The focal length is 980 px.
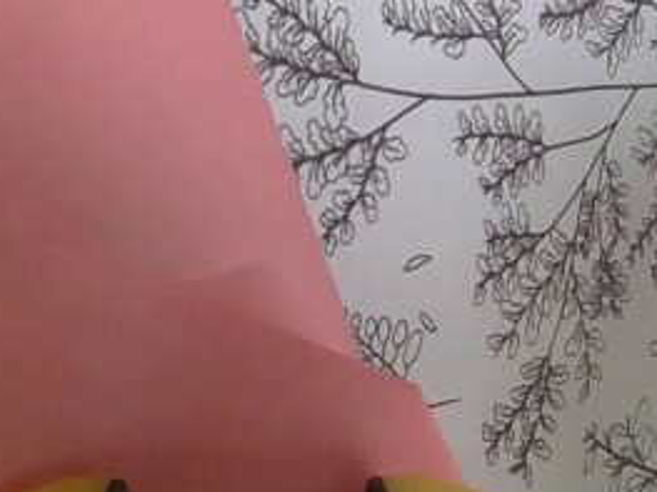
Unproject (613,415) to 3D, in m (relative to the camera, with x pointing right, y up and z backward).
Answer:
(0.043, -0.026, -0.157)

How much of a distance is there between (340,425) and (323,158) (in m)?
0.031

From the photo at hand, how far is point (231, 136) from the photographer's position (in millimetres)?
104

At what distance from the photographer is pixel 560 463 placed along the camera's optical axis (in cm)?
14.9

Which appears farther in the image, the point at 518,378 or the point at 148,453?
the point at 518,378

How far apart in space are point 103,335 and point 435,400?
0.052 m

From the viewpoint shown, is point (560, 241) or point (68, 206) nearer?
point (68, 206)

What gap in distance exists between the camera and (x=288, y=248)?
0.363ft

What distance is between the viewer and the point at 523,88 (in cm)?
13.9

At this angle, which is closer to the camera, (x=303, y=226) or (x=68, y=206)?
(x=68, y=206)

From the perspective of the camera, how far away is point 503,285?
13.8 cm

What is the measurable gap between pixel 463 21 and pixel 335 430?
0.185 feet

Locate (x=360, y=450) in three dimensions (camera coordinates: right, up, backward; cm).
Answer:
(0.4, -2.4, -11.6)

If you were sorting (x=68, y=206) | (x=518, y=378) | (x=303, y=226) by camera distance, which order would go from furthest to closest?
(x=518, y=378) > (x=303, y=226) > (x=68, y=206)

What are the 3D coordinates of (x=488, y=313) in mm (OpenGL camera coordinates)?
(21, -9, -136)

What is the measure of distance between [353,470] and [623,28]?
8.4 centimetres

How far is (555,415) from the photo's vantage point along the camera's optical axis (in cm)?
14.7

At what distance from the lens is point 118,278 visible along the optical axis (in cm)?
9.4

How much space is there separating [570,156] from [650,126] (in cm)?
2.2

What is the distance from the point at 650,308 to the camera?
0.534ft

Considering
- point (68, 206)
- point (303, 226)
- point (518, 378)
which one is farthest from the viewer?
point (518, 378)

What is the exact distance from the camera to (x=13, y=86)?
87mm

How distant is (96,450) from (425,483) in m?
0.031
